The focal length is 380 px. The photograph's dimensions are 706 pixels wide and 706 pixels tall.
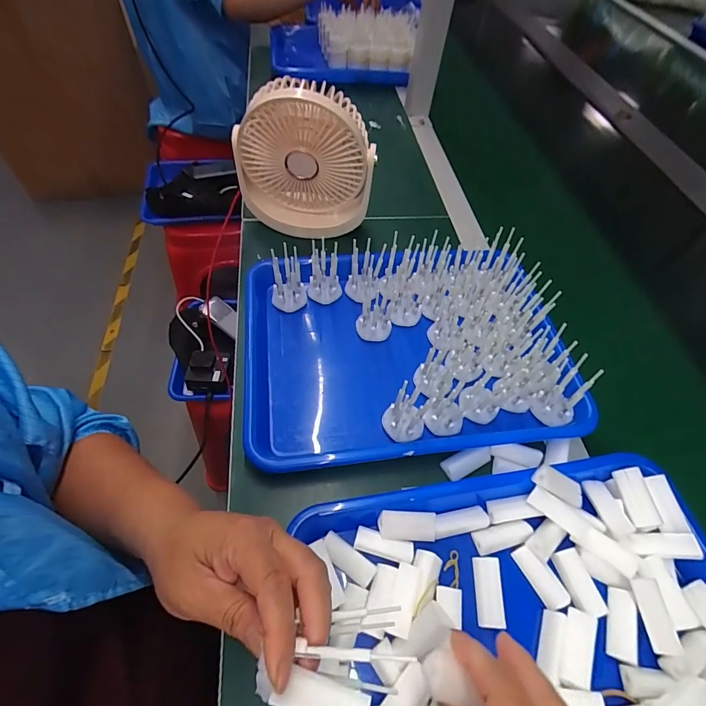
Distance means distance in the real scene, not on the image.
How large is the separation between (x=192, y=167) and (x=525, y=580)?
1.022 meters

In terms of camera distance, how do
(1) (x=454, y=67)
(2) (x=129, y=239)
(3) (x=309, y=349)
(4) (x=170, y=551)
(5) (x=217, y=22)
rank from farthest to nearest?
1. (2) (x=129, y=239)
2. (5) (x=217, y=22)
3. (1) (x=454, y=67)
4. (3) (x=309, y=349)
5. (4) (x=170, y=551)

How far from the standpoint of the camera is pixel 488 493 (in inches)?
12.70

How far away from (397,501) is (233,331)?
0.577 meters

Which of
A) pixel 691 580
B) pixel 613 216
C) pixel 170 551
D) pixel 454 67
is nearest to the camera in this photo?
pixel 170 551

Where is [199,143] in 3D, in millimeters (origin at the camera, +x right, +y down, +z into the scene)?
(-429, -586, 1059)

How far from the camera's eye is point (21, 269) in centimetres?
136.8

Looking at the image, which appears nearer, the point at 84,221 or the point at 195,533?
the point at 195,533

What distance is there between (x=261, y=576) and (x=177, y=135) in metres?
1.203

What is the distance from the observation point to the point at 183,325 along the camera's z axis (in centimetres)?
77.9

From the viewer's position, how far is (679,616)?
0.900ft

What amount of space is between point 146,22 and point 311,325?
901mm

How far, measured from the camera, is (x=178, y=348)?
753mm

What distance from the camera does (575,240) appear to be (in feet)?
4.148

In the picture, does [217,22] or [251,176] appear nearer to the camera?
[251,176]

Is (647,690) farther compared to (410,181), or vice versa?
(410,181)

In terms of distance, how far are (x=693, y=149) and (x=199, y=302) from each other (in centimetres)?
158.1

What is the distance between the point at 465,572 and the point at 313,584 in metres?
0.155

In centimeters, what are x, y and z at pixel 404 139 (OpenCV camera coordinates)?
(9.8, -40.7, 72.3)

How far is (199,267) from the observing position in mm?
948

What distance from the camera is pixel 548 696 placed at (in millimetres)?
175

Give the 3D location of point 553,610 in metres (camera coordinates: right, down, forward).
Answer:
(0.150, 0.193, 0.283)

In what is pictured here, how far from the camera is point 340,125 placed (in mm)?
390
